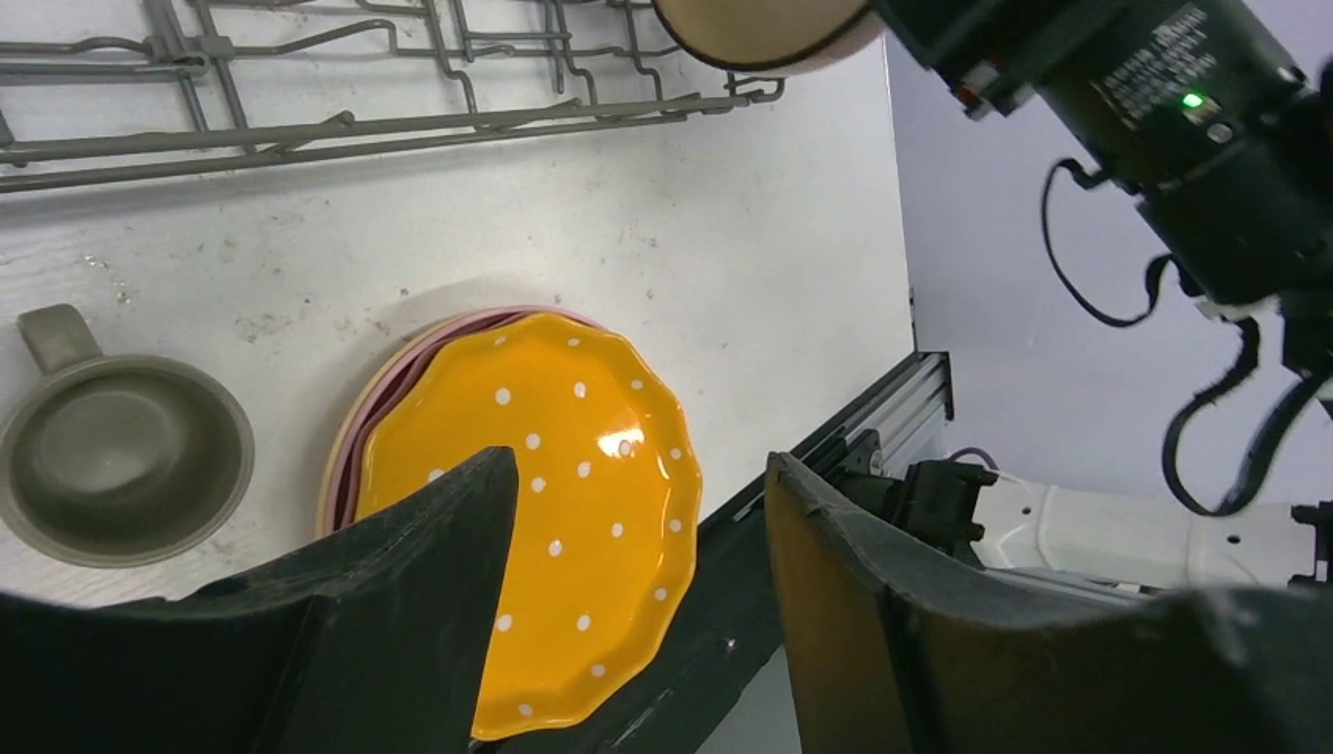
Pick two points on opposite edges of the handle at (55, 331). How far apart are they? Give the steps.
Physical size: about 1.9 cm
Edges: (44, 308), (72, 364)
Size in pixels = sqrt((72 - 44)^2 + (364 - 308)^2) = 63 px
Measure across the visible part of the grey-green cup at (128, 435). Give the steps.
Physical size: about 6.5 cm
Edges: (109, 566), (140, 356)
Size in pixels = sqrt((140 - 109)^2 + (566 - 356)^2) = 212 px
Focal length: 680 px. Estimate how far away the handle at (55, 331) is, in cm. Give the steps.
Distance = focal length * physical size / size in pixels = 680 * 1.9 / 63 = 20.5 cm
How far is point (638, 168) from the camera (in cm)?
44.0
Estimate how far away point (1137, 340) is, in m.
0.696
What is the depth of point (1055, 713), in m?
0.044
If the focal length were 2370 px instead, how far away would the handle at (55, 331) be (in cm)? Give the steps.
Distance = focal length * physical size / size in pixels = 2370 * 1.9 / 63 = 71.5 cm
